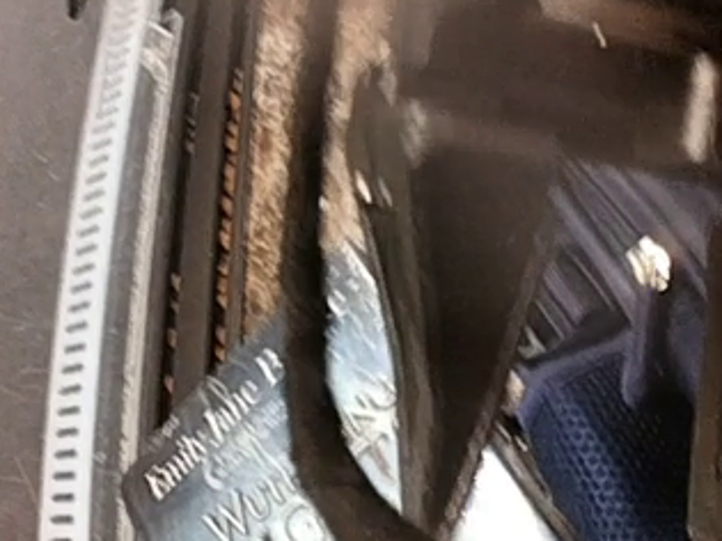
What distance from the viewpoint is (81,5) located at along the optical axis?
0.50 m

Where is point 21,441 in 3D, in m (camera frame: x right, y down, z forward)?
(-0.180, 0.089, 0.384)

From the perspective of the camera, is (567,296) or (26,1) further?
(26,1)

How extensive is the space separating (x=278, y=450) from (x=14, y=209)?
28.3 centimetres

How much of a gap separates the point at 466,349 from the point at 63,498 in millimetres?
309

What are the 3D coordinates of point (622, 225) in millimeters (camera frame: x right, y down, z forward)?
(72, -13, 210)

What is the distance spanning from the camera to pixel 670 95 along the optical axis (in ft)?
0.32

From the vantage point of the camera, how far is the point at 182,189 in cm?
38.2

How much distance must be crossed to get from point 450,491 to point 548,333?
10.2 centimetres

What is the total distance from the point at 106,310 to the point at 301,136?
13.1 centimetres

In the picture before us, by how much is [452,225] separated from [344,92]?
0.838ft

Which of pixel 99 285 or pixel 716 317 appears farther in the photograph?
pixel 99 285

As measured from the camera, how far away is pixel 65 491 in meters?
0.36

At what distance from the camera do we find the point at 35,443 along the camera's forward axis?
14.81 inches

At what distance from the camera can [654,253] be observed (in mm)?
197

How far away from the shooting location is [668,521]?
168 mm

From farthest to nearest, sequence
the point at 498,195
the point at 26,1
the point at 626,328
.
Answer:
the point at 26,1, the point at 626,328, the point at 498,195

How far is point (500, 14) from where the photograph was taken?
9.4cm

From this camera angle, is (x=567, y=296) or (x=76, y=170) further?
(x=76, y=170)

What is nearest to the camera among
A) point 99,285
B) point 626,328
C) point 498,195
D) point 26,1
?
point 498,195

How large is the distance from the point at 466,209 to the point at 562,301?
0.416 ft

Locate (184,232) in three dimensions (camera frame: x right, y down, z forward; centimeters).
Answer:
(-8.4, -1.8, 37.0)

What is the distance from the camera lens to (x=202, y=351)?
0.34 m
